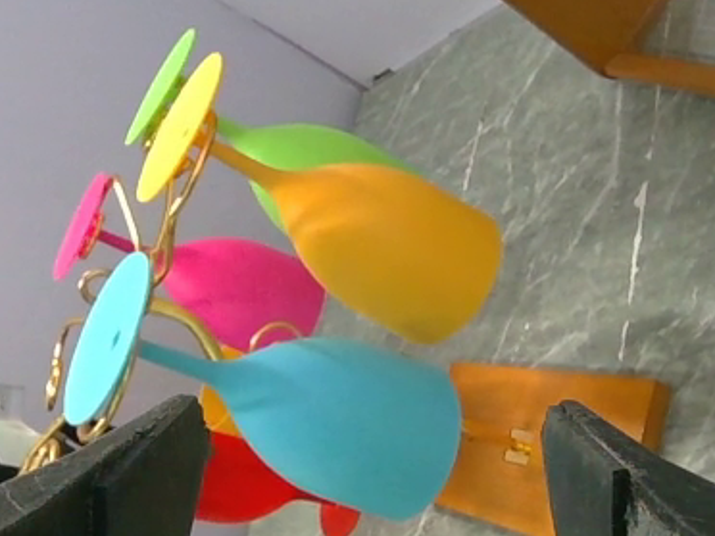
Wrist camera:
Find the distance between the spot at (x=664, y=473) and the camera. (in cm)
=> 9.7 cm, roughly.
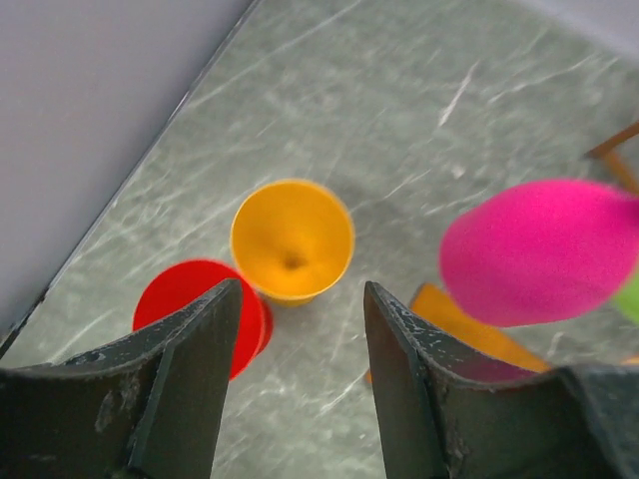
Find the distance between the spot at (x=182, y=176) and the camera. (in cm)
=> 44.1 cm, roughly.
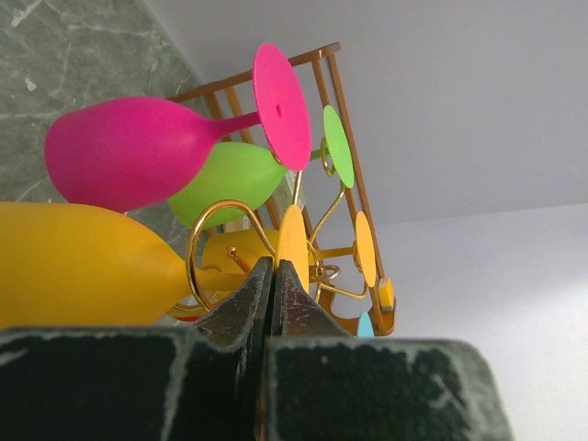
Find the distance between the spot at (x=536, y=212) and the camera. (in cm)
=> 93.3 cm, roughly.
